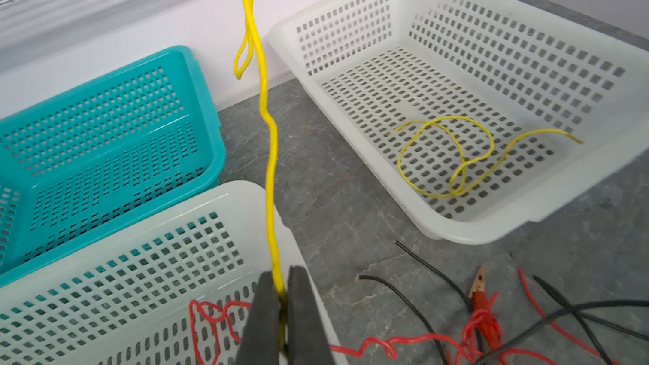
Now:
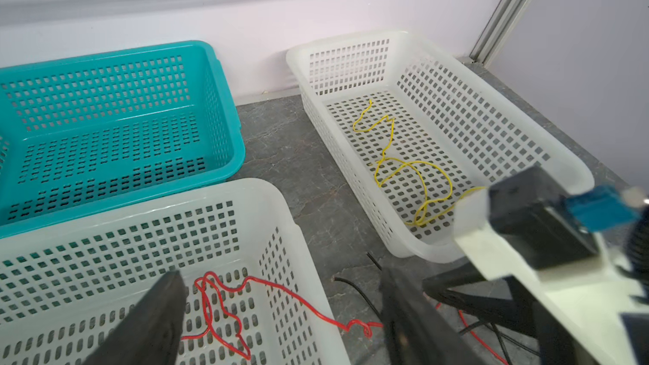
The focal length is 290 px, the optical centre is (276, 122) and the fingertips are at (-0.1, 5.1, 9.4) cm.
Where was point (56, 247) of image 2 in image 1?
[36, 298]
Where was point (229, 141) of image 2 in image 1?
[210, 146]
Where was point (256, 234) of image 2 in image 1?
[255, 243]
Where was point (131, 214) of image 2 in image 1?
[105, 248]
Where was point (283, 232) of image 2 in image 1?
[276, 237]
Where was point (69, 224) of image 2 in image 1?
[40, 272]
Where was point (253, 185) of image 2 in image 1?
[235, 189]
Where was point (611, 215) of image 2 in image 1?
out of view
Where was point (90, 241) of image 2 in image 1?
[70, 286]
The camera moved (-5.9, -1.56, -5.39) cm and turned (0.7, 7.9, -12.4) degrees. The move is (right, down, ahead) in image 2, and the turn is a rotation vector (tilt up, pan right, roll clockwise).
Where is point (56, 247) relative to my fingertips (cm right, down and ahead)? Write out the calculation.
Same point in image 1: (36, 298)
Lens distortion: small
Without the rotation = (36, 298) rotated by (-0.7, -7.9, 12.4) degrees = (-83, 261)
Parallax in x = -83 − 56 = -139 px
Pixels from centre = -83 − 276 = -359 px
Depth = (focal length × move right − pixels from centre × move ahead) ÷ parallax = (290 × (-5.9) − (-359) × (-5.39)) ÷ (-139) = (-1711 − 1935.01) ÷ (-139) = -3646.01 ÷ (-139) = 26.2 cm
Right of the camera ≈ -19.9 cm
Down from the camera ≈ 10.7 cm
Offset = (right, down, depth) − fingertips = (-19.9, 10.7, 26.2) − (-0.1, 5.1, 9.4) = (-19.8, 5.6, 16.8) cm
Is that point where the fingertips would close? no
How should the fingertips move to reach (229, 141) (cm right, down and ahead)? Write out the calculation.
Same point in image 1: (210, 146)
Lens distortion: small
Without the rotation = (210, 146) rotated by (-0.7, -7.9, 12.4) degrees = (162, 131)
Parallax in x = 162 − 229 = -67 px
Pixels from centre = 162 − 276 = -114 px
Depth = (focal length × move right − pixels from centre × move ahead) ÷ parallax = (290 × (-5.9) − (-114) × (-5.39)) ÷ (-67) = (-1711 − 614.46) ÷ (-67) = -2325.46 ÷ (-67) = 34.7 cm
Right of the camera ≈ -5.6 cm
Down from the camera ≈ 2.1 cm
Offset = (right, down, depth) − fingertips = (-5.6, 2.1, 34.7) − (-0.1, 5.1, 9.4) = (-5.5, -3.0, 25.3) cm
Is that point where the fingertips would close? no
